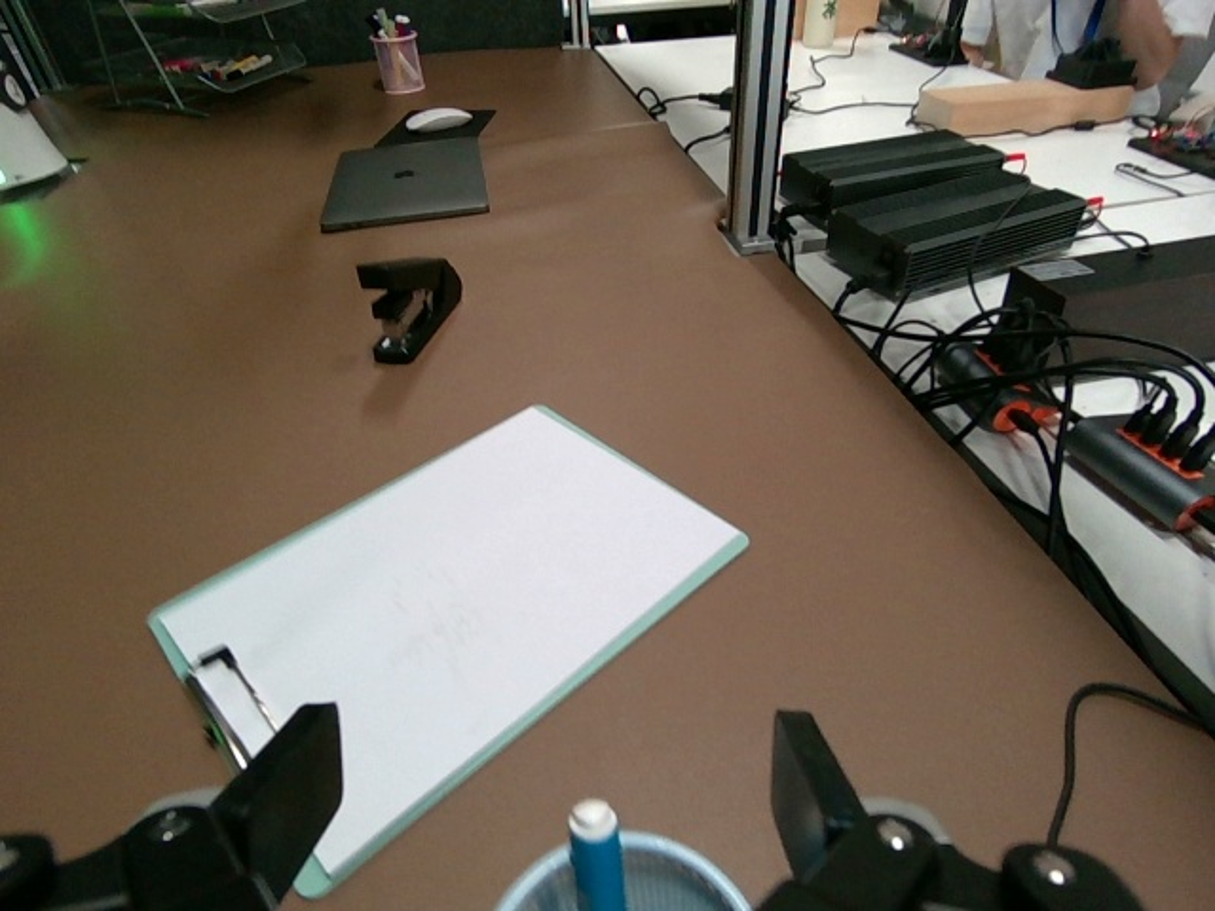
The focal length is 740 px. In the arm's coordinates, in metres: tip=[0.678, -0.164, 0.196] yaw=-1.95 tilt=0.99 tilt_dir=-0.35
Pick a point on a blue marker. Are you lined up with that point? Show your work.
Blue marker: pixel (595, 855)
Spot straight below the gripper: (593, 885)
Error right in the picture ≈ 0.001 m
Error up in the picture ≈ 0.006 m
Picture right, in the arm's axes = (cos(yaw), sin(yaw)) = (cos(-1.95), sin(-1.95)) = (-0.370, -0.929)
Picture up, in the arm's axes = (-sin(yaw), cos(yaw)) = (0.929, -0.370)
Move = error right × picture right + error up × picture up = 0.001 × (-0.370, -0.929) + 0.006 × (0.929, -0.370) = (0.005, -0.003) m
Target = tip + move = (0.678, -0.164) + (0.005, -0.003) = (0.683, -0.167) m
Length of the move = √(0.005² + (-0.003)²) = 0.006 m
Lined up (within 0.02 m)? 0.006 < 0.02, so yes
